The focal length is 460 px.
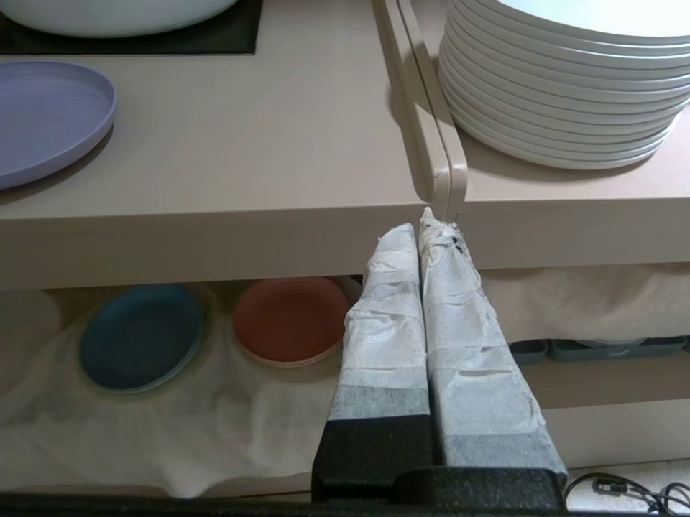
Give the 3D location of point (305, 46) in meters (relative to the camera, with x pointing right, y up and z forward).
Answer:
(-0.046, 0.249, 0.547)

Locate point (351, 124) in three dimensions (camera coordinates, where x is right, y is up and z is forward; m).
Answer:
(0.007, 0.127, 0.440)

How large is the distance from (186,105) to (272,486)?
2.133ft

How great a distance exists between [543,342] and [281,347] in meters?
0.454

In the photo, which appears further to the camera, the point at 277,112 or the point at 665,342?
the point at 665,342

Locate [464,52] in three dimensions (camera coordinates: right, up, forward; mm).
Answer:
(104, 179, 394)

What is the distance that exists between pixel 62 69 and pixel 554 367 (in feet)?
2.746

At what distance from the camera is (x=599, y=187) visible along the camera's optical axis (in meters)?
0.379

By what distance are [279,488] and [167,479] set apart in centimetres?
18.4

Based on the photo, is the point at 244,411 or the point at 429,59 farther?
the point at 244,411

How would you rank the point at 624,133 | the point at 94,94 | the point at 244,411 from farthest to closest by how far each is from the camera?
the point at 244,411 > the point at 94,94 > the point at 624,133

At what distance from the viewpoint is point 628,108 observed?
0.341 meters

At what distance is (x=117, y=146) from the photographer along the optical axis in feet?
1.376

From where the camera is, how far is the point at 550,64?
0.337 m

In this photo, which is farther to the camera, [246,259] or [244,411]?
[244,411]

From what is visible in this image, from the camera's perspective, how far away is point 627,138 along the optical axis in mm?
361

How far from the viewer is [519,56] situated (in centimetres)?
34.8

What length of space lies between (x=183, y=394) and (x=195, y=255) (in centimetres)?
40.1

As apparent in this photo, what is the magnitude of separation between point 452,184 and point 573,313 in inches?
17.20

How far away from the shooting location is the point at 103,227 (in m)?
0.373

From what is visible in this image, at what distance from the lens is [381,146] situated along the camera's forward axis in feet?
1.369

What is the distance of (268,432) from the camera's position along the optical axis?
2.411 feet

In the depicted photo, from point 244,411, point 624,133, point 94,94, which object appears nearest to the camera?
point 624,133
